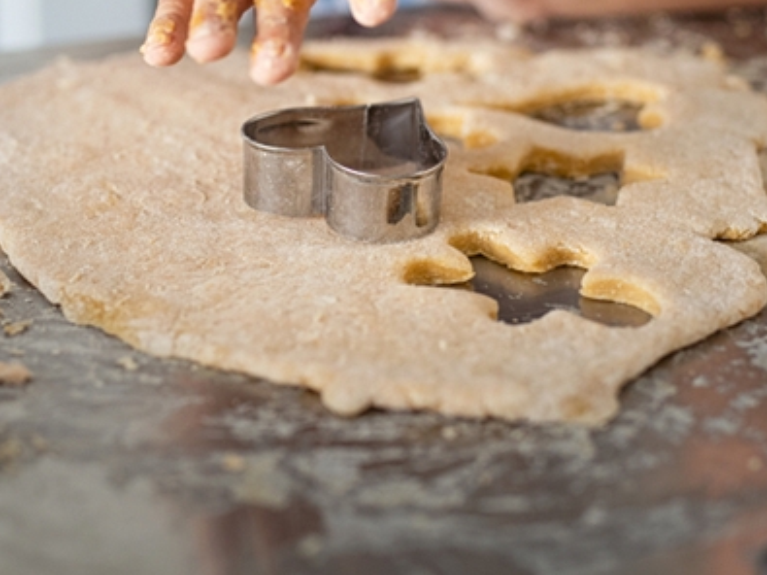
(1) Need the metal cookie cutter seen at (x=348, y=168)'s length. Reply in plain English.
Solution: About 6.4 cm.
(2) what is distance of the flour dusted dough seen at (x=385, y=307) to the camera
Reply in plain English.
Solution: Close to 75.9 cm.
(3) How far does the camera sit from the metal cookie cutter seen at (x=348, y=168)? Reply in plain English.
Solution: 80.7 cm.
